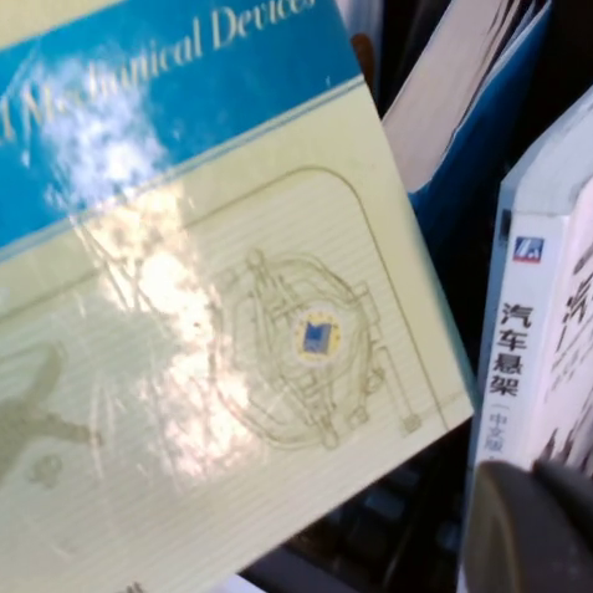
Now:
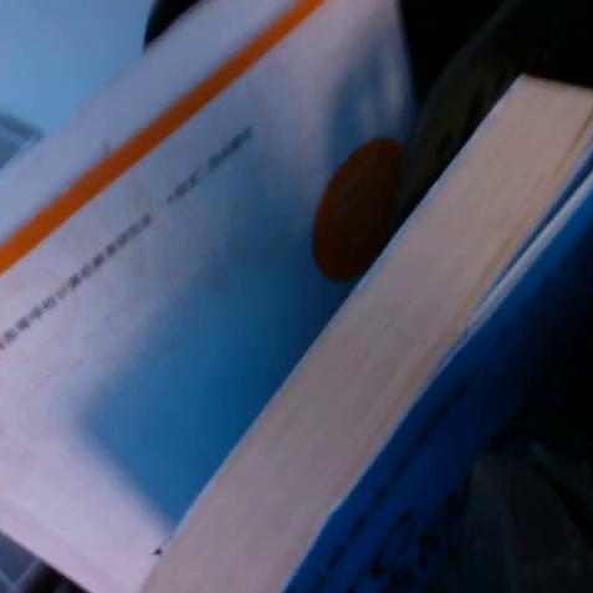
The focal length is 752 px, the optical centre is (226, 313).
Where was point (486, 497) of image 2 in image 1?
on the gripper
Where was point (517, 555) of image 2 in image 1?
on the gripper
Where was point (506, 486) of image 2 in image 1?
on the gripper
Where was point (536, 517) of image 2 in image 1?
on the gripper
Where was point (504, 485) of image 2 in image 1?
on the gripper
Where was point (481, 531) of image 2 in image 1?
on the gripper
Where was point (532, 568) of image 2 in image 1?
on the gripper
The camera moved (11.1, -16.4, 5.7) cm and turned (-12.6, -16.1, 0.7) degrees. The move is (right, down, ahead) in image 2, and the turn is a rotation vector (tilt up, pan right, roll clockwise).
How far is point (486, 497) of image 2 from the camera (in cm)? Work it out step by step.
Match in image 1: it moves with the camera, so can't triangulate
Depth by eye ~ 10.8 cm
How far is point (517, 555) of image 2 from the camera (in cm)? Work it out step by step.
Match in image 1: it moves with the camera, so can't triangulate
Depth by eye ~ 8.7 cm
